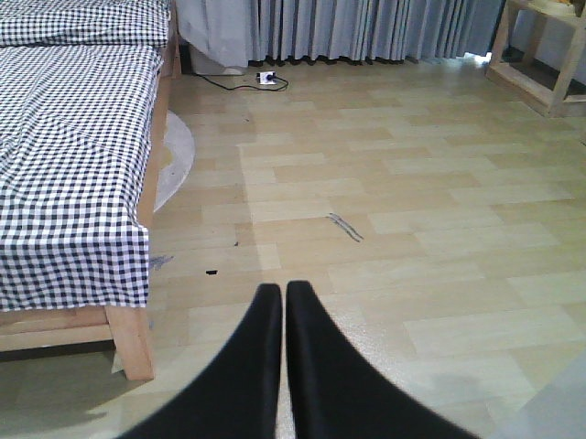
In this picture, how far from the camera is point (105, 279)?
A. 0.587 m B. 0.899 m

B

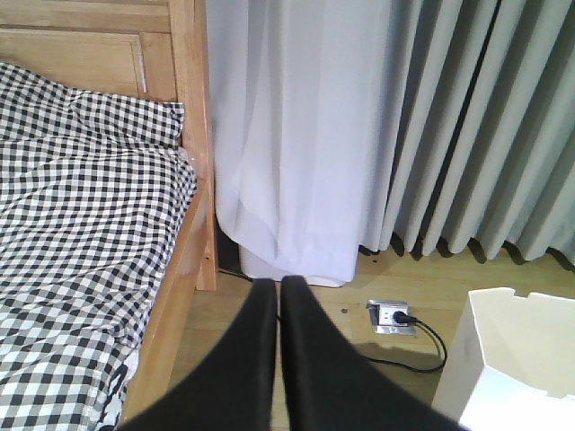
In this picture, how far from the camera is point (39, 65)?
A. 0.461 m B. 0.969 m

B

